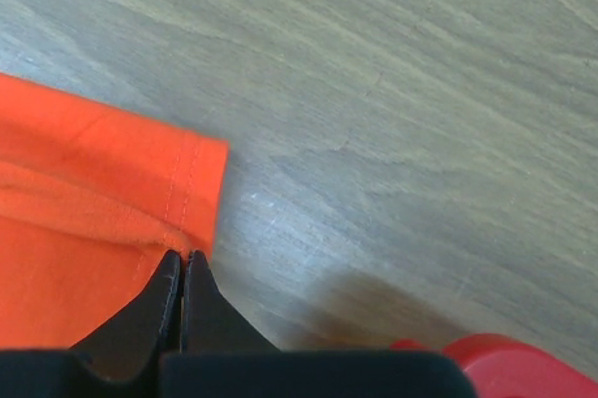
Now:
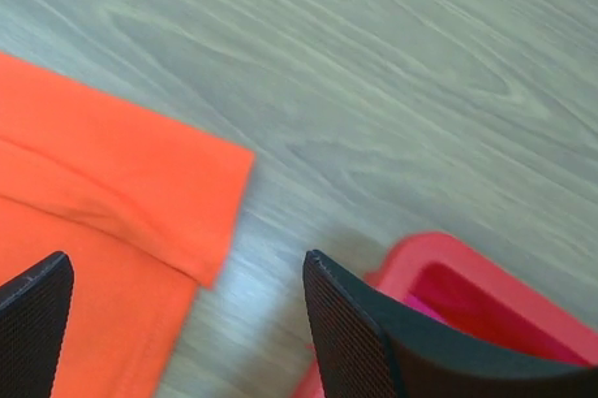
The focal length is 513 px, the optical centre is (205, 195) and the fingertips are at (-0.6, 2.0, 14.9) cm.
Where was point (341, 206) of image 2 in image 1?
[355, 243]
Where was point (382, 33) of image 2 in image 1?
out of view
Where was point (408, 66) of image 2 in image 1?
[456, 26]
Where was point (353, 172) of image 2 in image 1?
[372, 192]
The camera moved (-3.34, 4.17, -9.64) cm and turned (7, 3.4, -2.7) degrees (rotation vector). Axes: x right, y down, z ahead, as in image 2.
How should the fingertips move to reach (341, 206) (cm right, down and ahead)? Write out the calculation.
Match in image 1: (355, 243)
Lens distortion: small
Without the rotation = (355, 243) rotated by (-7, -3.4, 2.7) degrees = (321, 312)
Shift in y = 312 - 206 = 106 px
Pixels from centre = 312 - 195 = 117 px
Depth = (focal length × move down - pixels from centre × move ahead) / shift = (513 × 4.17 - 117 × (-9.64)) / 106 = (2139.21 - (-1127.88)) / 106 = 3267.09 / 106 = 30.8 cm
Right of the camera = (x - centre x) × depth / focal length = (341 - 205) × 30.8 / 513 = 8.2 cm
Down from the camera = (y - centre y) × depth / focal length = (206 - 195) × 30.8 / 513 = 0.7 cm
From the fingertips = (right, down, depth) - fingertips = (8.2, 0.7, 30.8) - (-0.6, 2.0, 14.9) = (8.8, -1.3, 15.9) cm
Would the fingertips close on that exact spot? no
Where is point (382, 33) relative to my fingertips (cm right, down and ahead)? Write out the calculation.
Match in image 1: out of view, so can't triangulate
Estimated depth ≈ 32.1 cm
Right of the camera = (x - centre x) × depth / focal length = (382 - 205) × 32.1 / 513 = 11.1 cm
Down from the camera = (y - centre y) × depth / focal length = (33 - 195) × 32.1 / 513 = -10.1 cm
From the fingertips = (right, down, depth) - fingertips = (11.1, -10.1, 32.1) - (-0.6, 2.0, 14.9) = (11.7, -12.1, 17.2) cm
Would the fingertips close on that exact spot? no
